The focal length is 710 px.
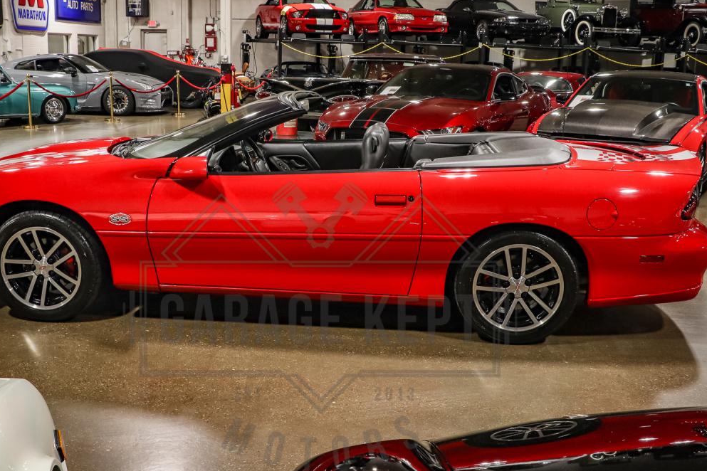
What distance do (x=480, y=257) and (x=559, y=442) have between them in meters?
2.01

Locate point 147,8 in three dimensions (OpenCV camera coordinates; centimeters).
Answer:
(-714, -785, 2432)

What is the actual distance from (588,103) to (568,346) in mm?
4259

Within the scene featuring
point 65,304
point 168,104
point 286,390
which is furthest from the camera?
point 168,104

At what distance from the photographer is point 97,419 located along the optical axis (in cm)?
282

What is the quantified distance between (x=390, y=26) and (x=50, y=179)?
15.0 metres

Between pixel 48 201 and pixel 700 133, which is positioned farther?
pixel 700 133

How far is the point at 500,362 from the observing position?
3500 mm

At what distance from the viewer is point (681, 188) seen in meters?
3.58

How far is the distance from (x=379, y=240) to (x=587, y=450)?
206 cm

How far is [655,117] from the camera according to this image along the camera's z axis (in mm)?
6895

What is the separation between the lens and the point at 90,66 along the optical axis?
15236 mm

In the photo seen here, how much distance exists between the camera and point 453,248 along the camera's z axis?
3.52 meters

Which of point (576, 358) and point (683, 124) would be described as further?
point (683, 124)

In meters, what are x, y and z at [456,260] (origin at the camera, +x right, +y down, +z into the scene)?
(0.51, 0.12, 3.58)

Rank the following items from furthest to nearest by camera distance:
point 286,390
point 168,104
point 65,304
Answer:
point 168,104 → point 65,304 → point 286,390

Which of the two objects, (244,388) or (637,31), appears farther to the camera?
(637,31)

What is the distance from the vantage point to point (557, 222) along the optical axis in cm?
350

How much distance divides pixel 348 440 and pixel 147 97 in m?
14.0

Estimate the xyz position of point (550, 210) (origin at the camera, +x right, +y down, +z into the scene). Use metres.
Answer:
(0.95, -0.12, 3.49)

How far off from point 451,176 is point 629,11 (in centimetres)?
1982

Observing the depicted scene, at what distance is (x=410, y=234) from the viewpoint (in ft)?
11.5

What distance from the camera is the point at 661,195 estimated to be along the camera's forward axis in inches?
140
